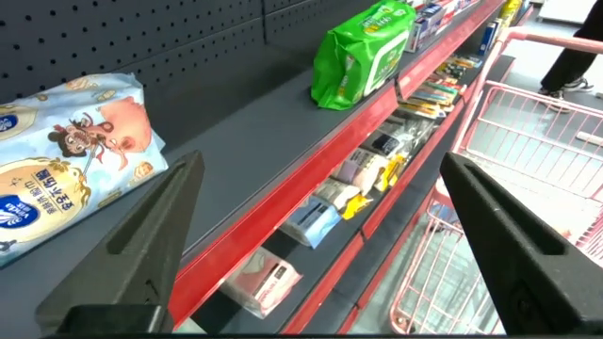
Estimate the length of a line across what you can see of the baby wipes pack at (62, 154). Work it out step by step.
Actual size: about 12.3 cm
Edges: (39, 93), (86, 216)
Size in pixels = sqrt((86 - 39)^2 + (216 - 93)^2) = 132 px
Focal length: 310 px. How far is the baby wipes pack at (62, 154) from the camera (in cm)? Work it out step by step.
Depth = focal length * actual size / size in pixels = 310 * 12.3 / 132 = 28.9 cm
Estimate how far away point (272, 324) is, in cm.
65.5
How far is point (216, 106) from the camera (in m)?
0.481
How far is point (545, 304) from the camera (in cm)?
7.3
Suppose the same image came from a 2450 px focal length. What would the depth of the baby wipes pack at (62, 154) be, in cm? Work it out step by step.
Depth = focal length * actual size / size in pixels = 2450 * 12.3 / 132 = 228.3 cm
